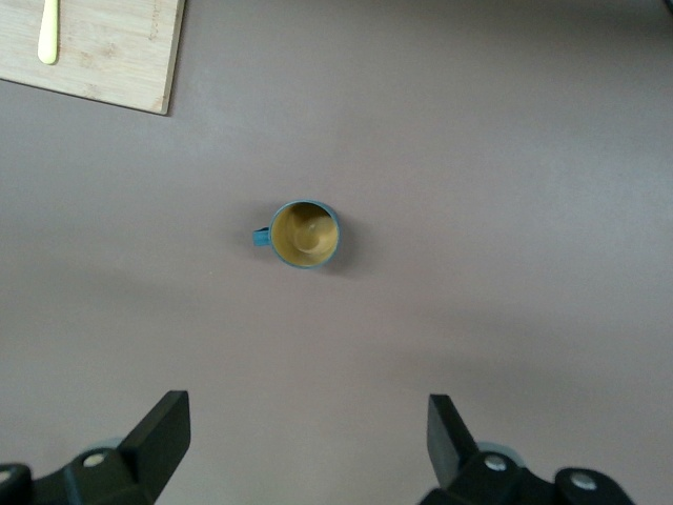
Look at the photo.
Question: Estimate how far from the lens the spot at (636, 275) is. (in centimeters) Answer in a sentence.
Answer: It's about 55.8cm away.

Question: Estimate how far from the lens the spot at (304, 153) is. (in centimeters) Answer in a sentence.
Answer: It's about 55.6cm away.

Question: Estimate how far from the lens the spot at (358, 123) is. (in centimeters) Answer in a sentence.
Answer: It's about 54.7cm away.

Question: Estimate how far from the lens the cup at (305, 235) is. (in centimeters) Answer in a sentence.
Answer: It's about 57.0cm away.

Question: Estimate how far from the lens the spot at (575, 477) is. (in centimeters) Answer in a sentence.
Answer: It's about 9.7cm away.

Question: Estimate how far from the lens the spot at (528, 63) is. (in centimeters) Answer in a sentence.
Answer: It's about 52.6cm away.

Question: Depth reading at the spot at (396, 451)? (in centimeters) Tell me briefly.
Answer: Estimated at 61.2cm.

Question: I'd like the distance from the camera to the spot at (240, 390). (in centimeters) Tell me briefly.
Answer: 61.0cm, roughly.

